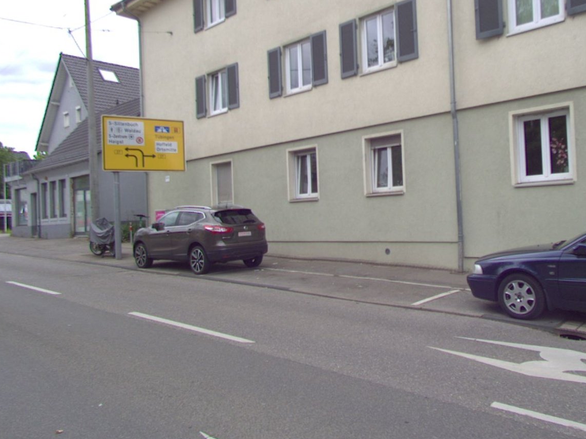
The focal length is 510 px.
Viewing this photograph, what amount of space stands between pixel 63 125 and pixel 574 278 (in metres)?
38.6

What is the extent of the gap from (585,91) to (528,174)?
1.85 meters

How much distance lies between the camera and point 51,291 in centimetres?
1039

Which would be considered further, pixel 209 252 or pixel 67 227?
pixel 67 227

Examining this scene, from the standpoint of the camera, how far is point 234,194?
1661cm

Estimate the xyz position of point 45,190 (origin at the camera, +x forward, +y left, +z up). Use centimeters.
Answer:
(2967, 1337, 160)

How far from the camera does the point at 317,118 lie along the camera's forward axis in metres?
13.7

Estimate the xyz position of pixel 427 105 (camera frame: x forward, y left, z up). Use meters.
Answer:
(11.13, -3.03, 2.50)

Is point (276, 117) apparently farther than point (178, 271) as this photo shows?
Yes

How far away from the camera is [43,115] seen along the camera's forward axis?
39.2 metres

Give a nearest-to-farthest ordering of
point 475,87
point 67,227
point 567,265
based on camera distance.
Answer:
point 567,265 → point 475,87 → point 67,227

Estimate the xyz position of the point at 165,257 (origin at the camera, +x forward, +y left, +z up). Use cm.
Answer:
(1356, 322, -94)

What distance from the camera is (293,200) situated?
47.9ft

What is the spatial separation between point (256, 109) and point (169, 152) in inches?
141

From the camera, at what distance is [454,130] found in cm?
1054

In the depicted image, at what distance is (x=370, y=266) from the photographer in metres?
11.8

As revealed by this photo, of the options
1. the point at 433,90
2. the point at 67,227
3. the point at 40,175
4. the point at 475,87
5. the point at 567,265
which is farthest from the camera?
the point at 40,175

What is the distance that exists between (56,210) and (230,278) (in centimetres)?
2025

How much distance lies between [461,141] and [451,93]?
3.33 feet

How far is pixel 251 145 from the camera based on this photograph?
51.9 feet

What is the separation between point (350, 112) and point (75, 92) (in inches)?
1162

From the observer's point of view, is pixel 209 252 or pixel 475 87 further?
pixel 209 252

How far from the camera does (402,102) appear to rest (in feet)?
38.2
